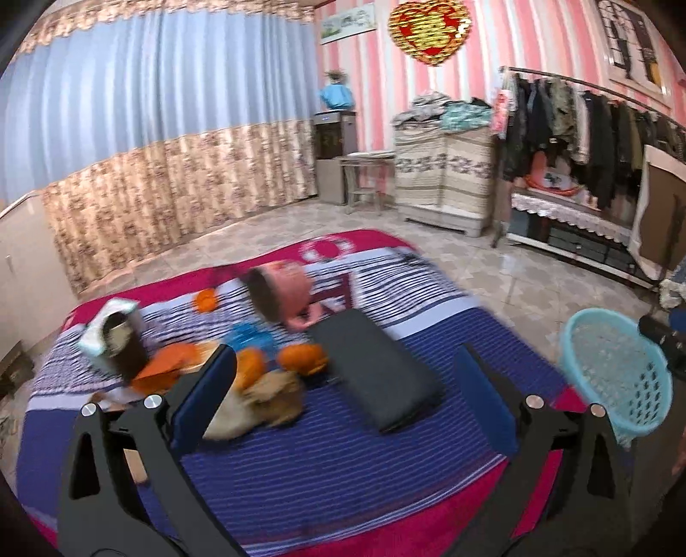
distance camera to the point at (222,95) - 72.3 inches
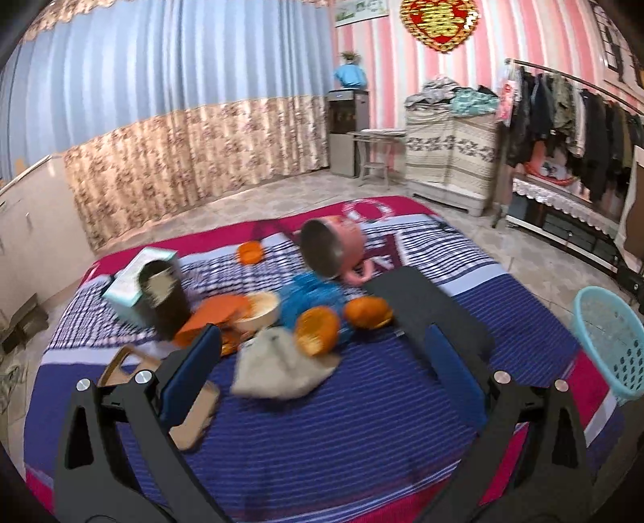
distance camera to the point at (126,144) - 55.6 inches
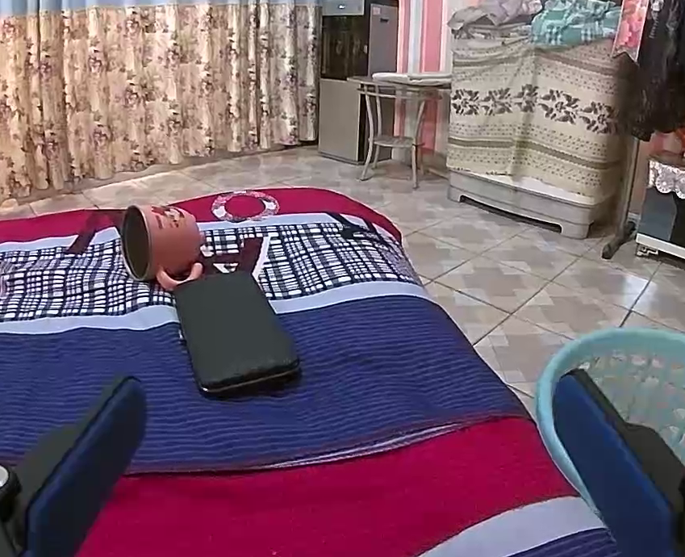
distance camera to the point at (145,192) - 91.4 inches
